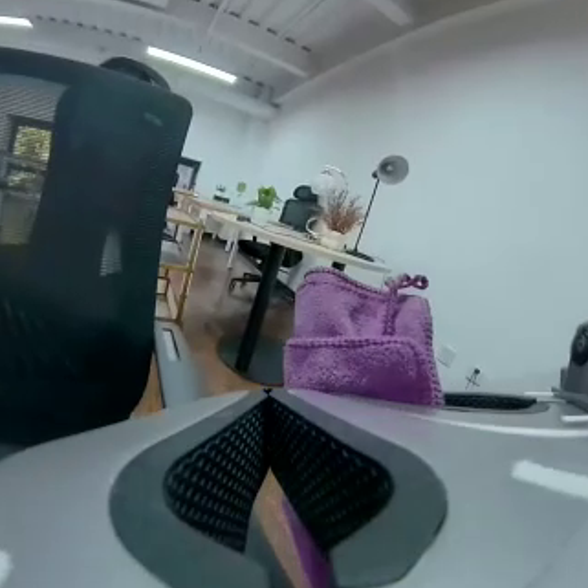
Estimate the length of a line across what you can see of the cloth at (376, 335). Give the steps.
Physical size: about 6.4 cm
Edge pixels: (294, 325), (433, 343)
Apparent size = sqrt((433 - 294)^2 + (343 - 325)^2) = 140 px
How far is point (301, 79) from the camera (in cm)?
339.3
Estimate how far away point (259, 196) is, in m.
1.307
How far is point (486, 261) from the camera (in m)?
1.239
